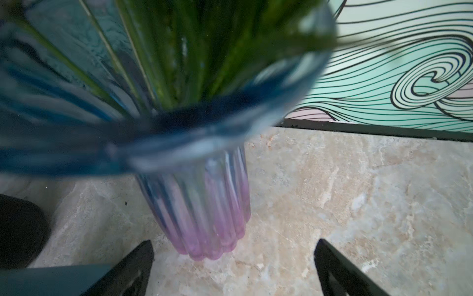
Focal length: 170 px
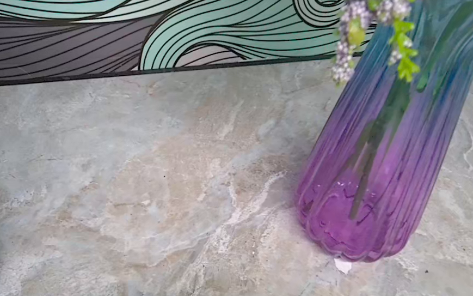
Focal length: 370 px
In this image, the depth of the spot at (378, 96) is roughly 24.0 cm.
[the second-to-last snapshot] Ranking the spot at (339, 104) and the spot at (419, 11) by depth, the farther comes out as the spot at (339, 104).
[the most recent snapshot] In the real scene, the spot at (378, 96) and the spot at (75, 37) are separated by 41.5 cm, point to point.
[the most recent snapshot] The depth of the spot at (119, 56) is 53.0 cm.
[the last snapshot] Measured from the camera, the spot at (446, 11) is 18.7 cm away.
